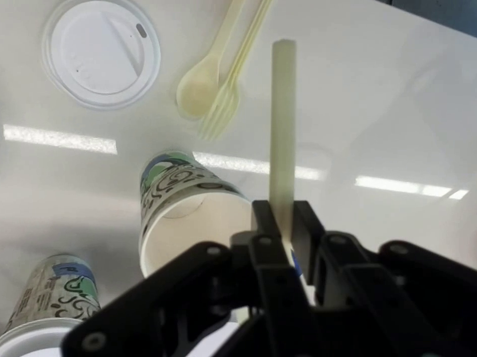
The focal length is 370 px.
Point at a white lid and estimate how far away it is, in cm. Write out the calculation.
Location: (101, 39)
Edges: (43, 52), (160, 52)
Apparent size = 160 - 43 = 117 px
Physical size: about 8.9 cm
Distance = focal length * physical size / apparent size = 370 * 8.9 / 117 = 28.1 cm
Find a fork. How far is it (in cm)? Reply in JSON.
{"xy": [224, 108], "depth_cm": 33.7}
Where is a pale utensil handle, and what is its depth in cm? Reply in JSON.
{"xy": [284, 47], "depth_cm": 15.9}
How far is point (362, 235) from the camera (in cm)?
46.6
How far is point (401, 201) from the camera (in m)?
0.464
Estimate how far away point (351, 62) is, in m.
0.371
